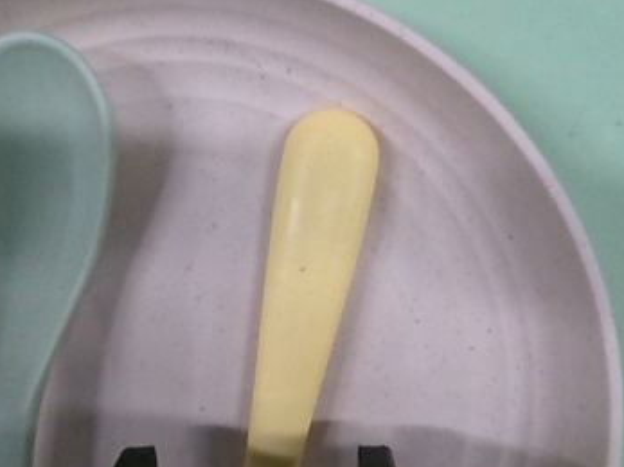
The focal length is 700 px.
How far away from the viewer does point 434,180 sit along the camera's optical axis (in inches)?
6.47

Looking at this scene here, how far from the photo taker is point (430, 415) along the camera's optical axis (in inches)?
6.74

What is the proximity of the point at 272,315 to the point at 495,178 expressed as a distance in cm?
5.8

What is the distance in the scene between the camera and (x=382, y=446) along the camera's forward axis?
0.16 metres

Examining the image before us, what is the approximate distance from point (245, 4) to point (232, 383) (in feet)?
0.30

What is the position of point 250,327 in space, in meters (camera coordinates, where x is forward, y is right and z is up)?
(0.171, -0.015, -0.023)

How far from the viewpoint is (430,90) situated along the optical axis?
15.0cm

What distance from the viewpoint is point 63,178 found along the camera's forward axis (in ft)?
0.51

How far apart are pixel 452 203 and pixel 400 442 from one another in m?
0.06

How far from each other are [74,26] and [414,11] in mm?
79

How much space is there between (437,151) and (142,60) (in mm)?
73

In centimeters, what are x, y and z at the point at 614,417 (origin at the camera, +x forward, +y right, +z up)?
(14.3, 6.2, -3.8)

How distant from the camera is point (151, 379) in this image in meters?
0.17

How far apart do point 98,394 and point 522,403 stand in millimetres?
105

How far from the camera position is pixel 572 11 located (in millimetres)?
160

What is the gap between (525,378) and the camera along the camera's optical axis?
167 mm

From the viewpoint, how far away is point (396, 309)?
6.65 inches

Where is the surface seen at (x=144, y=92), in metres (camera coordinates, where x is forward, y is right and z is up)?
(0.167, -0.040, 0.034)
